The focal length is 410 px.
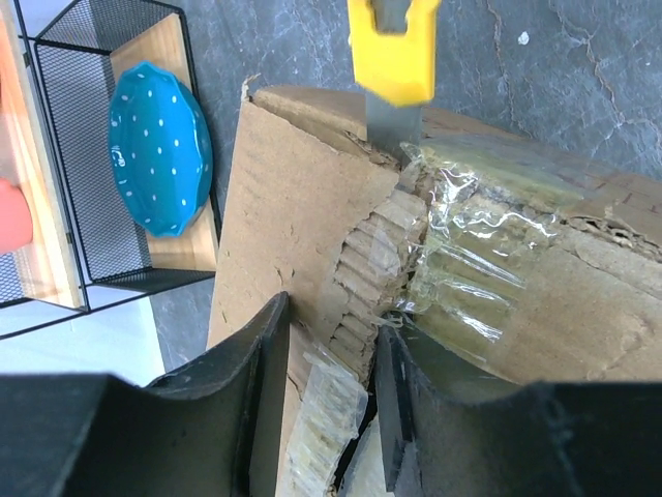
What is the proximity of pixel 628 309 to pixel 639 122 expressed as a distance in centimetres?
19.4

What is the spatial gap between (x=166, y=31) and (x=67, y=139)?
192mm

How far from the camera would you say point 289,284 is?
0.146 meters

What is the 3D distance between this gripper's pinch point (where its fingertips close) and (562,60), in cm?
21.4

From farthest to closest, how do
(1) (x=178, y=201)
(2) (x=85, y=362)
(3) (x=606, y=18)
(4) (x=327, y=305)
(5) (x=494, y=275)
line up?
(2) (x=85, y=362) > (1) (x=178, y=201) > (3) (x=606, y=18) > (4) (x=327, y=305) > (5) (x=494, y=275)

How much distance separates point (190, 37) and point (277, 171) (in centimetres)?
39.0

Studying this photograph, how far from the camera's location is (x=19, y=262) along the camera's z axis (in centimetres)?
43.7

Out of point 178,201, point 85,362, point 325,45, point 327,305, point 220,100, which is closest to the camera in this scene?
point 327,305

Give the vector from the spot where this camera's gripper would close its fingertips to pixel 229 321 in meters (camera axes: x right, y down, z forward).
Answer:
(-0.048, 0.014, 0.036)

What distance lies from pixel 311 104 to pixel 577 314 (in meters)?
0.103

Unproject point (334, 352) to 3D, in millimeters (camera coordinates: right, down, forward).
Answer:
(-1, 33, 132)

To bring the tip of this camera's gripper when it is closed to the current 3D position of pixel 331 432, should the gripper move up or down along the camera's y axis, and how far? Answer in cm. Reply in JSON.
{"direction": "down", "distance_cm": 4.4}

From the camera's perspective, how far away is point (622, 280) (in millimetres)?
90

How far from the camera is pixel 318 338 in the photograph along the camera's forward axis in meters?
0.136

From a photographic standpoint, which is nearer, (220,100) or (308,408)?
(308,408)

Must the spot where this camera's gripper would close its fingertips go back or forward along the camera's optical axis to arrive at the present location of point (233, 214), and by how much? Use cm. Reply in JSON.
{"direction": "forward", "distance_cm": 2.0}

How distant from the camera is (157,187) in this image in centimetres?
49.8

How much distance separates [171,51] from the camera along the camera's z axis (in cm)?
44.7

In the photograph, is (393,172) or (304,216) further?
(304,216)

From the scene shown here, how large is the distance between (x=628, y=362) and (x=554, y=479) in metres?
0.079

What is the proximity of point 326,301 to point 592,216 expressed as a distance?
7.8 cm

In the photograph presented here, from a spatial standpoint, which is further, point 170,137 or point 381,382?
point 170,137

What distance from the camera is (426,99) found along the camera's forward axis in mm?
105

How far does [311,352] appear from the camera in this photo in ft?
0.454

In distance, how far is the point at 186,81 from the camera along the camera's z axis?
44.8 cm

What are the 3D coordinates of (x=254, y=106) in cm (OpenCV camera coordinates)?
(-3.0, -5.3, 14.9)

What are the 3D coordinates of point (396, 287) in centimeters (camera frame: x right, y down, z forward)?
(1.7, 1.1, 11.7)
